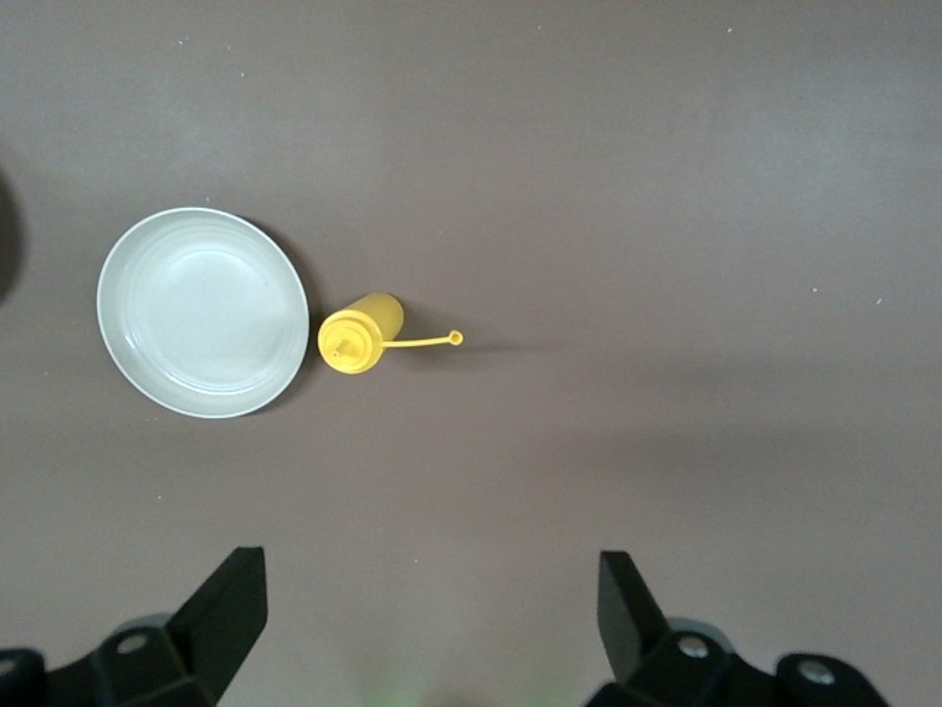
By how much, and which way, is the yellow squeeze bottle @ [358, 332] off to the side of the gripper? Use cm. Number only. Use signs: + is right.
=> -6.9
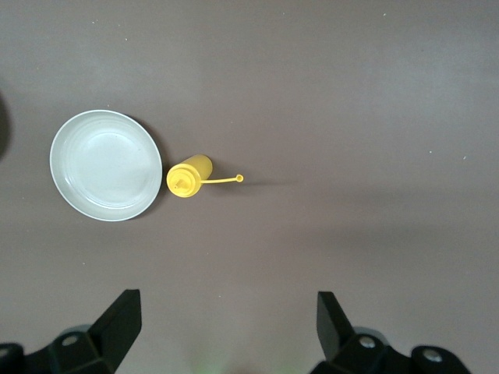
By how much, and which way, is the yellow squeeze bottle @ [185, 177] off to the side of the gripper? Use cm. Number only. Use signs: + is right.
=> -7.4
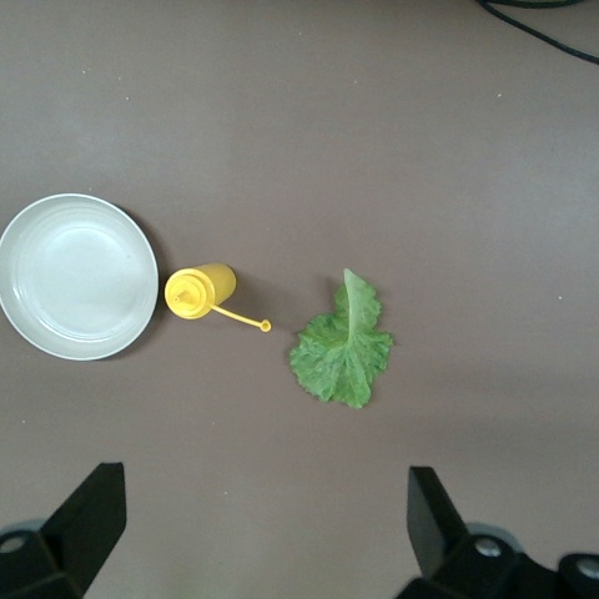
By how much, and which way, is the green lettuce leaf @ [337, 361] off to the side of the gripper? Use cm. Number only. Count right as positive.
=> +5.7
